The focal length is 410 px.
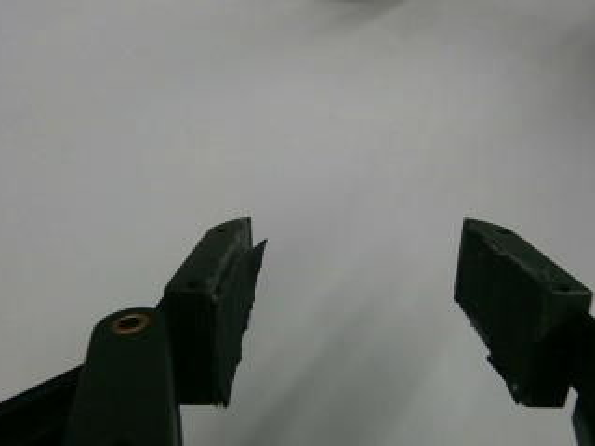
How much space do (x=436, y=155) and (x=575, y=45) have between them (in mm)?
195

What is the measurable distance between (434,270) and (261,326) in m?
0.089

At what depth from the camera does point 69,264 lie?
0.641 ft

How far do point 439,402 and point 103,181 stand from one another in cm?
20.0

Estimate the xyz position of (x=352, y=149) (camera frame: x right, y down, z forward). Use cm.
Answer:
(3.4, -4.5, 24.4)

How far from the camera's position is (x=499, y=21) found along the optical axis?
0.335 metres

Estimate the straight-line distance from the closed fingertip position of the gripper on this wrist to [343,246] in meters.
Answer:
0.093

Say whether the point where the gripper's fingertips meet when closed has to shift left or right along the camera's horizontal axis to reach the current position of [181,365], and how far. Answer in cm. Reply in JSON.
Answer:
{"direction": "left", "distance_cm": 3.7}

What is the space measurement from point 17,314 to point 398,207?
18.7 centimetres

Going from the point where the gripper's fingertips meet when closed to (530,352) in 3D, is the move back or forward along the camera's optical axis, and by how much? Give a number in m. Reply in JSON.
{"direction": "back", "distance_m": 0.041}

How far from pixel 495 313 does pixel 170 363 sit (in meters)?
0.065

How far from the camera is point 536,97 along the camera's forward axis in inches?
10.96

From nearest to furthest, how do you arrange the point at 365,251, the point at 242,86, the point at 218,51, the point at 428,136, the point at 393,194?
the point at 365,251 → the point at 393,194 → the point at 428,136 → the point at 242,86 → the point at 218,51

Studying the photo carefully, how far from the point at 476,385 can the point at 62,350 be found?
175mm

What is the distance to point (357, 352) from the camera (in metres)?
0.175

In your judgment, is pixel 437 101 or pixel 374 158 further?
pixel 437 101

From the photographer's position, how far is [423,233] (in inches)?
8.31

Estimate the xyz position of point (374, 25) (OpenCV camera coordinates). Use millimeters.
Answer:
(63, -161, 324)

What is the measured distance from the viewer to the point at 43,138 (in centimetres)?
24.2

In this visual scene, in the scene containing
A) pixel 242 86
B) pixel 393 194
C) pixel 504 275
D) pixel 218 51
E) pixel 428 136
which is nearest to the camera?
pixel 504 275

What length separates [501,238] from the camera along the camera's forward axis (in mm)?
87

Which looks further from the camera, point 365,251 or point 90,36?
point 90,36

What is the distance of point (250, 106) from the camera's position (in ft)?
0.862

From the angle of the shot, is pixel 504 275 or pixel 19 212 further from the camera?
pixel 19 212

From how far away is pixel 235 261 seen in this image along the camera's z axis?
3.43 inches

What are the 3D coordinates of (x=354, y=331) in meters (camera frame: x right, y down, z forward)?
(0.026, 0.049, 0.180)

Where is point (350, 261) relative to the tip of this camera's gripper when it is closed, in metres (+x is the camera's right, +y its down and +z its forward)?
(0.010, 0.011, 0.088)
